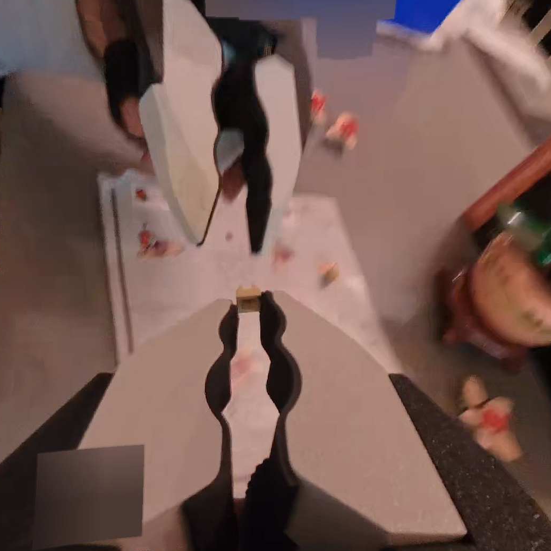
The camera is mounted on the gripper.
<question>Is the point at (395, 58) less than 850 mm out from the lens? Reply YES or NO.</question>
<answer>YES</answer>
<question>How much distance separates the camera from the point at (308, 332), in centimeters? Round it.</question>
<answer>11</answer>
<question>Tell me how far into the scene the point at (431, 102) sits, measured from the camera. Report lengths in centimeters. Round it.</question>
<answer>53</answer>
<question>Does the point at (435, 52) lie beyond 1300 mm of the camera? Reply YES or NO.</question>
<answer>NO</answer>
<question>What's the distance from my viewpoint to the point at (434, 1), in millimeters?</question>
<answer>575</answer>
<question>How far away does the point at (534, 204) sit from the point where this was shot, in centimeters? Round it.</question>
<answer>36</answer>
